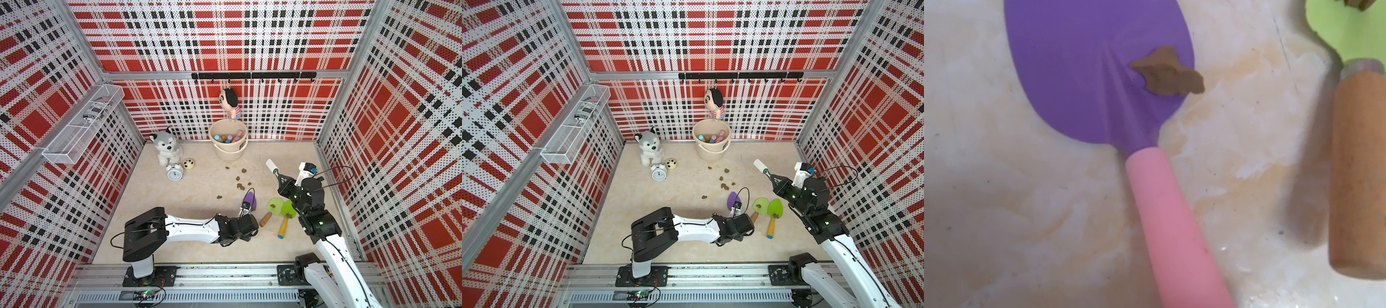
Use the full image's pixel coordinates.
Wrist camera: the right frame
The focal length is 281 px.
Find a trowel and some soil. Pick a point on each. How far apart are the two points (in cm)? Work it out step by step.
Trowel: at (1150, 173), depth ≈ 10.7 cm
Soil: at (1166, 76), depth ≈ 11.7 cm
Gap across the image ≈ 3.9 cm
Depth gap = 11.7 − 10.7 = 1.0 cm
Total distance = √(gap across the image² + depth gap²) = √(3.9² + 1.0²) = 4.0 cm
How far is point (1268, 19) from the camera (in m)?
0.14
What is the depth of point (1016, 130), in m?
0.12
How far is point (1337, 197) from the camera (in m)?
0.11
